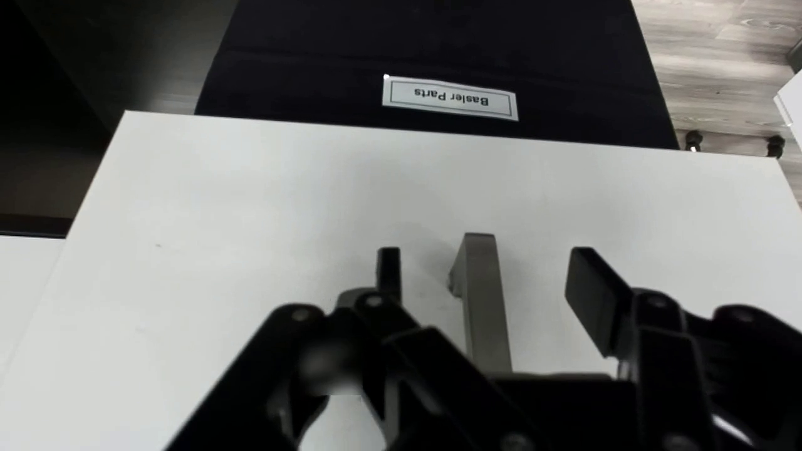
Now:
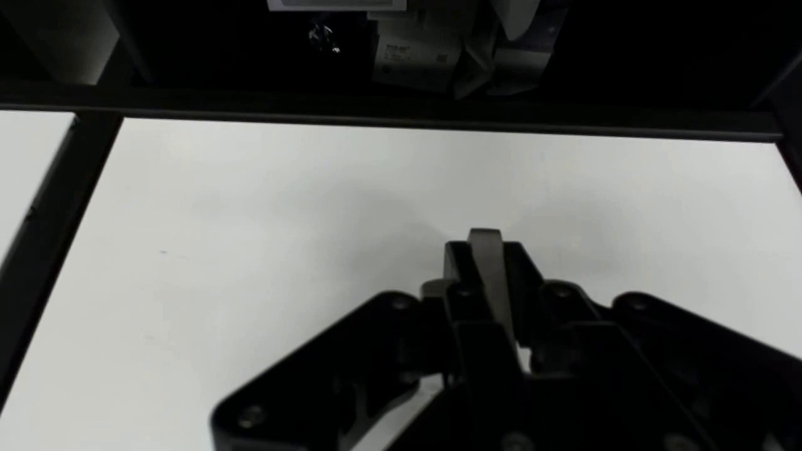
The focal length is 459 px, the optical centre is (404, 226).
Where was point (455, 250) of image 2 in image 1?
moved
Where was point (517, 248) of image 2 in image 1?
moved
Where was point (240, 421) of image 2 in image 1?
on the gripper
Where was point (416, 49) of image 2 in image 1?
hidden
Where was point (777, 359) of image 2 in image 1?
on the gripper
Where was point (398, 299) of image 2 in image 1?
on the gripper
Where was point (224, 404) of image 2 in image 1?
on the gripper
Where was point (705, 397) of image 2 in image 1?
on the gripper
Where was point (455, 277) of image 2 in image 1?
on the gripper
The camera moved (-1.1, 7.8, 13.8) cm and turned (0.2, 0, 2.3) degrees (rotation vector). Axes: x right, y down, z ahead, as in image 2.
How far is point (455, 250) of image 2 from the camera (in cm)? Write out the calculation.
Match in image 1: it moved, so can't triangulate
Depth by eye ≈ 15.9 cm
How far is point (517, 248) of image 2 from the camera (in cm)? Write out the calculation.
Match in image 1: it moved, so can't triangulate
Depth by eye ≈ 16.0 cm
